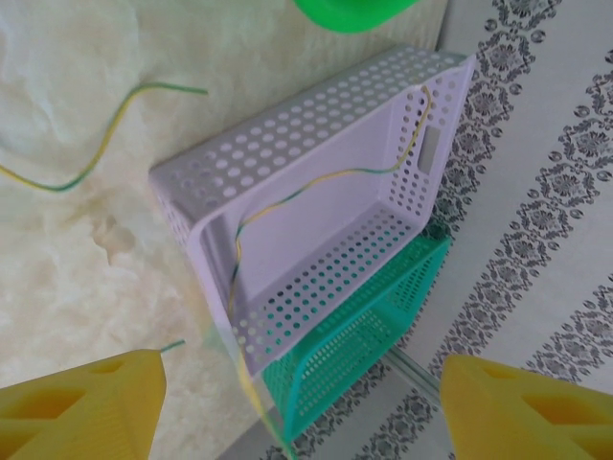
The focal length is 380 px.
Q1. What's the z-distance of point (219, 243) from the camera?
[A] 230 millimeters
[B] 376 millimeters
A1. [B]

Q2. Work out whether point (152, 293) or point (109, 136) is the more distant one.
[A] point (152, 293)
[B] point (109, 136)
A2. [A]

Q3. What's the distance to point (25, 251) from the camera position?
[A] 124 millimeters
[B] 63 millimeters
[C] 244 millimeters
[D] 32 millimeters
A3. [C]

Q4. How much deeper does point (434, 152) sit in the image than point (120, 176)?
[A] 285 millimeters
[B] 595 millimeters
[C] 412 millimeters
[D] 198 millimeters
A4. [D]

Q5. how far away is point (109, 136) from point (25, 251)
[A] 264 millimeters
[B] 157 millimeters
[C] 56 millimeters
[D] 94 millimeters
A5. [D]

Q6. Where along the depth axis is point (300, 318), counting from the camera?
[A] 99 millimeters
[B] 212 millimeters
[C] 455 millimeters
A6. [C]

